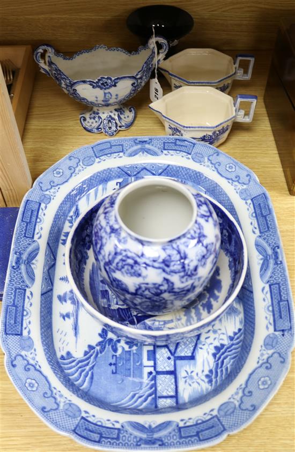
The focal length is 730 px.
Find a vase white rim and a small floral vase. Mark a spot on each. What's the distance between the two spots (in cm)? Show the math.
Vase white rim: pixel (159, 183), depth ~ 89.9 cm
Small floral vase: pixel (156, 244), depth ~ 85.1 cm
Offset in the image plane ~ 7.4 cm
Depth offset = 89.9 - 85.1 = 4.8 cm
Straight-line distance = sqrt(offset in the image plane**2 + depth offset**2) = sqrt(7.4**2 + 4.8**2) = 8.8 cm
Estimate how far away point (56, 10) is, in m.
1.301
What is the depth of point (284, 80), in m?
1.182
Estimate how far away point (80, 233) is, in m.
0.961
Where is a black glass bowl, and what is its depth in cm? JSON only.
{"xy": [160, 22], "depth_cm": 124.1}
